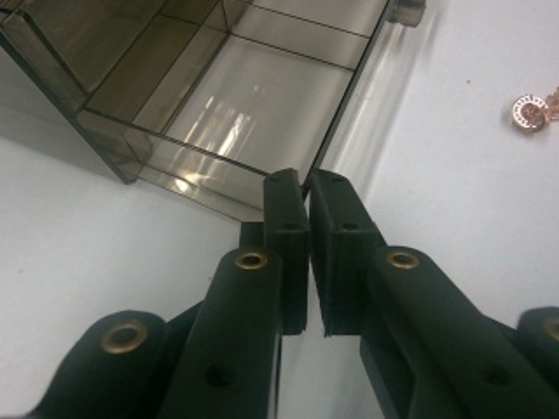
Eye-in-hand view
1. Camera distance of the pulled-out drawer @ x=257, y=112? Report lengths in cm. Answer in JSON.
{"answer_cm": 15}
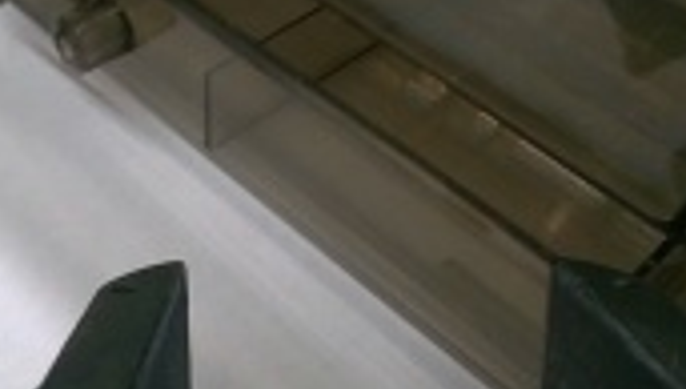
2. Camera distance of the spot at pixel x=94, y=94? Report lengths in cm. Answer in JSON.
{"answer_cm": 17}
